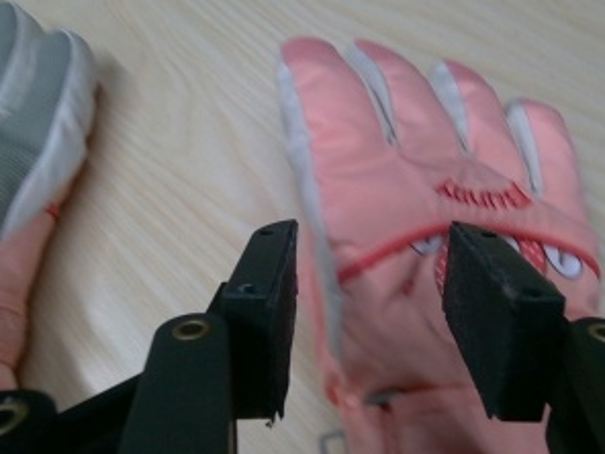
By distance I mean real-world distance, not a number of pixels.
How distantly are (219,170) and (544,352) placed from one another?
152mm

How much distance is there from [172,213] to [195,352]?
0.132m

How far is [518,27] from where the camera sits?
209mm

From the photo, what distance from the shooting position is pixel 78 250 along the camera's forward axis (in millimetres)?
185

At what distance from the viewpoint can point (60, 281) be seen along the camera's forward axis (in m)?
0.181

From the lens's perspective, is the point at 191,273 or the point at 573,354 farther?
the point at 191,273

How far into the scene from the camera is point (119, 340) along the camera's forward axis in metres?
0.168

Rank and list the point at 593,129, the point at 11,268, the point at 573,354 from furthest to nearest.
the point at 593,129
the point at 11,268
the point at 573,354

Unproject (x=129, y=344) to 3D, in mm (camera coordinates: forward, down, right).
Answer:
(167, 43, -63)

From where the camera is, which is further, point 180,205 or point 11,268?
point 180,205

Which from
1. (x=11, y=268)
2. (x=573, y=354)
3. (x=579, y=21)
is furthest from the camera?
(x=579, y=21)

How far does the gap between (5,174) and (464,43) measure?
204mm

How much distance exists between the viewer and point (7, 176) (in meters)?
0.169

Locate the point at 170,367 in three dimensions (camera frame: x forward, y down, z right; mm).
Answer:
(61, 19, -18)

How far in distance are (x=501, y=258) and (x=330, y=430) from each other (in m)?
0.096

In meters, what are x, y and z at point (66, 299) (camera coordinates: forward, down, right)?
(0.177, 0.028, -0.091)

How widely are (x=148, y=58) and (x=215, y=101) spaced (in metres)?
0.047

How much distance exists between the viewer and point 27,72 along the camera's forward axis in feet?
0.649

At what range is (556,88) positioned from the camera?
0.634ft

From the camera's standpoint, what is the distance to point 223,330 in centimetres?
6.8

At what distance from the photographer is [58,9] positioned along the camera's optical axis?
0.810ft

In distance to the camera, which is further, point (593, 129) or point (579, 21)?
point (579, 21)

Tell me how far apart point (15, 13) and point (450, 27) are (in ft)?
0.667
